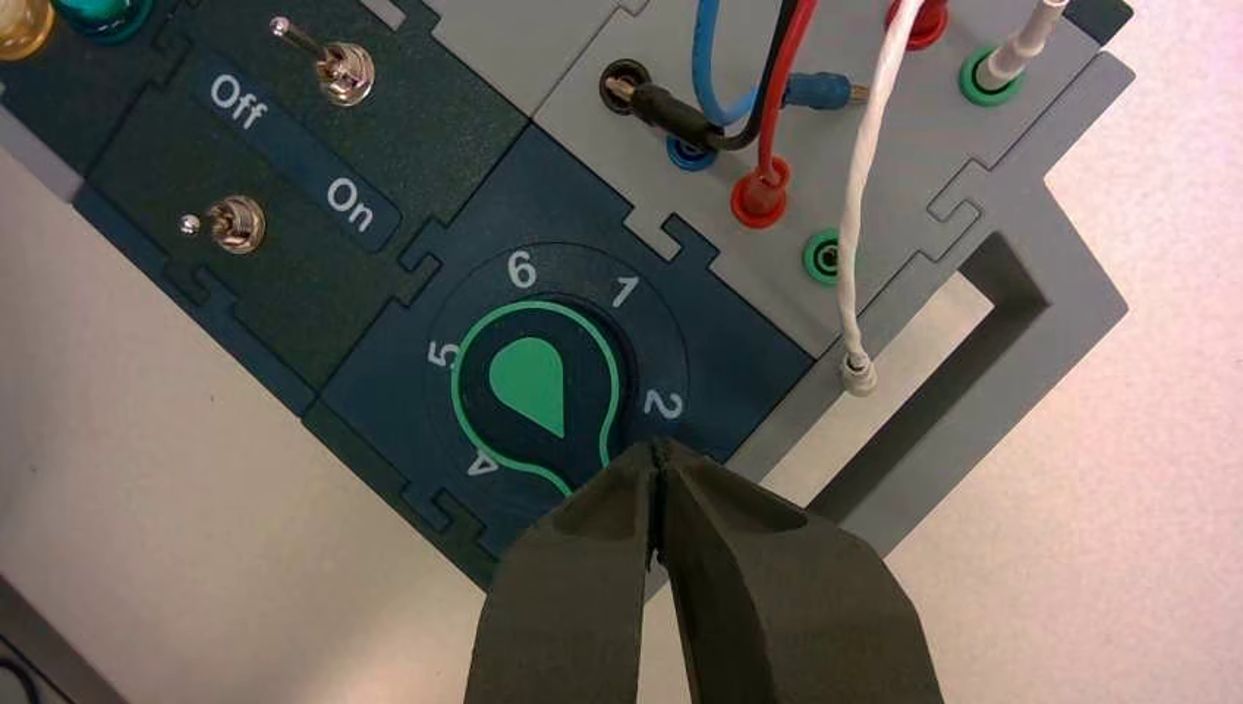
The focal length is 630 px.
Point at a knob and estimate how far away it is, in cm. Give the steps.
Location: (535, 387)
Opposite edges: (525, 472), (552, 301)
Apparent span = sqrt((552 - 525)^2 + (472 - 301)^2) = 173 px
Physical span: about 4.2 cm
Depth = focal length * physical span / apparent span = 630 * 4.2 / 173 = 15.3 cm
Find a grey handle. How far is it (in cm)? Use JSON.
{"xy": [1026, 314], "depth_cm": 15.6}
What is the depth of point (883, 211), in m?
0.154
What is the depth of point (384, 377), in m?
0.175
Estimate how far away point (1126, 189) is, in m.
0.224
